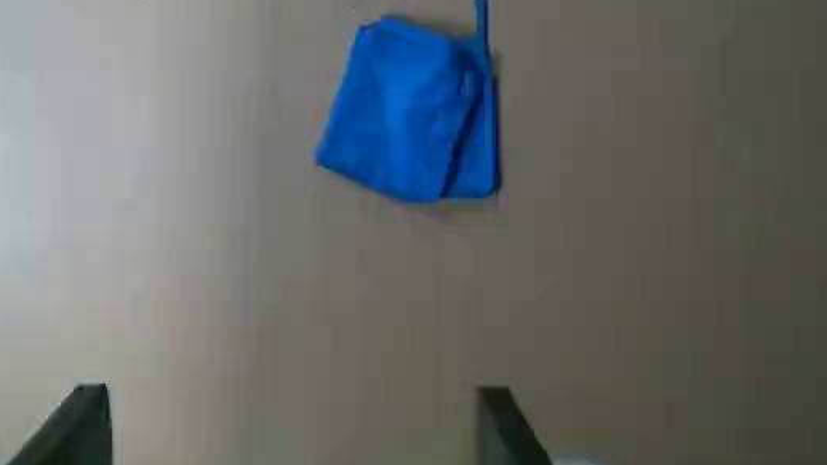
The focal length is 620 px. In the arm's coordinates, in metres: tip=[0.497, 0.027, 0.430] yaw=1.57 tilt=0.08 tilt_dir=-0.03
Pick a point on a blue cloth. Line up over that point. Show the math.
Blue cloth: at (410, 133)
Spot straight below the gripper: (324, 148)
Error right in the image ≈ 0.076 m
Error up in the image ≈ 0.014 m
Image right, in the arm's axes = (cos(yaw), sin(yaw)) = (cos(1.57), sin(1.57)) = (0.001, 1.000)
Image up, in the arm's axes = (-sin(yaw), cos(yaw)) = (-1.000, 0.001)
Move = error right × image right + error up × image up = 0.076 × (0.001, 1.000) + 0.014 × (-1.000, 0.001) = (-0.014, 0.076) m
Goal = tip + move = (0.497, 0.027) + (-0.014, 0.076) = (0.483, 0.103) m
Length of the move = √((-0.014)² + 0.076²) = 0.077 m
Lined up before moving (within 0.02 m)? 0.077 ≥ 0.02, so no
